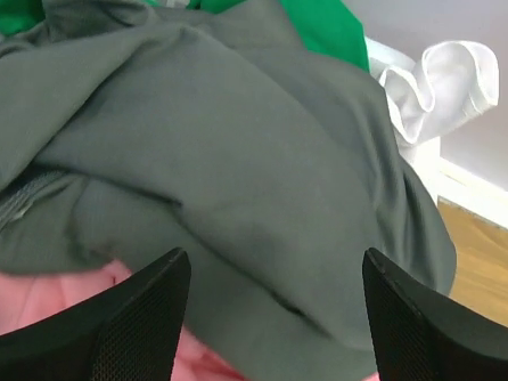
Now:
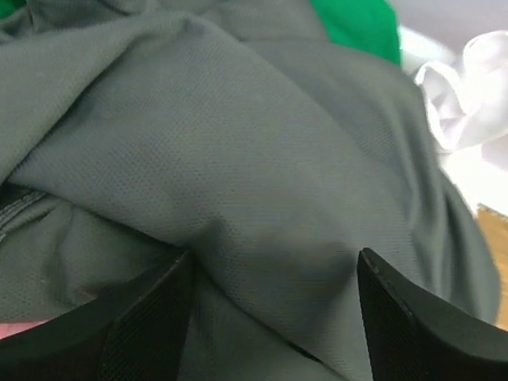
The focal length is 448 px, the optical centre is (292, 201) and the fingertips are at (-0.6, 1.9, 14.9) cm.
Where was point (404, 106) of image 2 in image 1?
[369, 103]
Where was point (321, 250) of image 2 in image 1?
[299, 221]
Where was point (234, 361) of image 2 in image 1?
[224, 309]
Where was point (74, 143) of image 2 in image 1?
[90, 128]
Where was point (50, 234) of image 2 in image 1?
[70, 203]
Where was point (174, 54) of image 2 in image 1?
[173, 57]
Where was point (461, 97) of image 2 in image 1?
[420, 96]
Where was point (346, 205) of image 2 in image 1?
[319, 183]
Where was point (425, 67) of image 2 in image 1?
[387, 71]
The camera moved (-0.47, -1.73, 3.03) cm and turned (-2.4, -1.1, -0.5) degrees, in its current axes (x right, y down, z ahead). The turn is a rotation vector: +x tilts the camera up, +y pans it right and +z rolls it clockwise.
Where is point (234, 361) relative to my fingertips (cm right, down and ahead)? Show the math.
Match in image 1: (224, 309)
Lens distortion: small
With the camera's turn undone = (224, 309) rotated by (2.4, 1.1, 0.5) degrees = (233, 289)
Shift in y = 289 - 361 = -72 px
Pixels from centre = 289 - 201 = 88 px
Depth = (focal length × move down - pixels from centre × move ahead) / shift = (448 × (-1.73) - 88 × 3.03) / (-72) = (-775.04 - 266.64) / (-72) = -1041.68 / (-72) = 14.5 cm
Right of the camera = (x - centre x) × depth / focal length = (234 - 292) × 14.5 / 448 = -1.9 cm
Down from the camera = (y - centre y) × depth / focal length = (361 - 201) × 14.5 / 448 = 5.2 cm
Offset = (right, down, depth) - fingertips = (-1.9, 5.2, 14.5) - (-0.6, 1.9, 14.9) = (-1.3, 3.3, -0.4) cm
Between the fingers? maybe
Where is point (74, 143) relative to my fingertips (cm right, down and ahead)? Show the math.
Match in image 1: (90, 128)
Lens distortion: small
With the camera's turn undone = (90, 128) rotated by (2.4, 1.1, 0.5) degrees = (99, 108)
Shift in y = 108 - 143 = -35 px
Pixels from centre = 108 - 201 = -93 px
Depth = (focal length × move down - pixels from centre × move ahead) / shift = (448 × (-1.73) - (-93) × 3.03) / (-35) = (-775.04 - (-281.79)) / (-35) = -493.25 / (-35) = 14.1 cm
Right of the camera = (x - centre x) × depth / focal length = (74 - 292) × 14.1 / 448 = -6.9 cm
Down from the camera = (y - centre y) × depth / focal length = (143 - 201) × 14.1 / 448 = -1.8 cm
Offset = (right, down, depth) - fingertips = (-6.9, -1.8, 14.1) - (-0.6, 1.9, 14.9) = (-6.3, -3.7, -0.8) cm
Between the fingers? no
